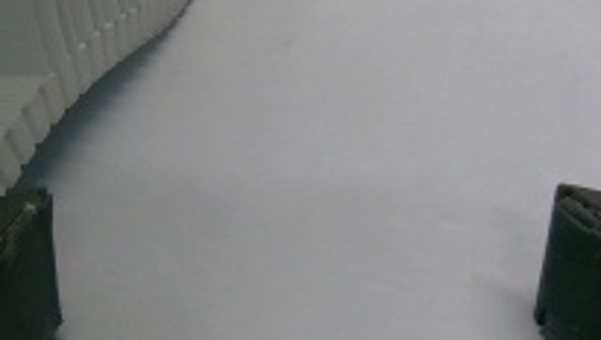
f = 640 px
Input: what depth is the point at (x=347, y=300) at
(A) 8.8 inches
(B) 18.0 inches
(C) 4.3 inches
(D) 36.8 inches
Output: C
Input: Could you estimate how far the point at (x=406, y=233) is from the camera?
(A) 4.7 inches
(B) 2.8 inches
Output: A
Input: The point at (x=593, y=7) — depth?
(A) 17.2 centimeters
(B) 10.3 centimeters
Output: A
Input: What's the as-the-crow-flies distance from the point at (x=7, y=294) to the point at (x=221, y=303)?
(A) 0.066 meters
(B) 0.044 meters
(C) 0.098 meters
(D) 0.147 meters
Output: B
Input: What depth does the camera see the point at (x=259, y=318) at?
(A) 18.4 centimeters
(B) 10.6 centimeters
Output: B
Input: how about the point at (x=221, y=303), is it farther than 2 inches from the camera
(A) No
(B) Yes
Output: B
